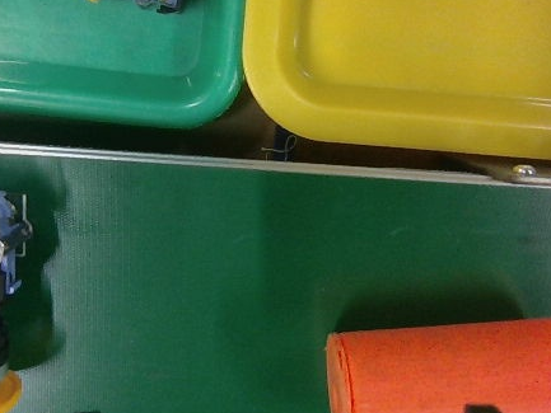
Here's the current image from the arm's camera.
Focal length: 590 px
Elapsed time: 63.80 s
Which has the larger depth value, pixel (323,192) or pixel (537,80)? Pixel (537,80).
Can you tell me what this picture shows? A dark green surface with a bright orange roll-like object lying on it, a green tray and a yellow tray along the top, and part of a blue mechanical device at the left edge.
Find the real distance, not the image one, between pixel (484,370) and the orange cylinder located at (462,393). About 1.1 cm.
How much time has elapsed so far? The elapsed time is 63.80 s.
From this vantage point, how far off is pixel (359,353)? About 19.6 cm.
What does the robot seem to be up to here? It may be about to handle something on the work surface, but no clear action is visible.
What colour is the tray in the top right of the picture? Yellow
Now determine: pixel (177,275) or pixel (546,159), which is farther from the camera? Pixel (546,159).
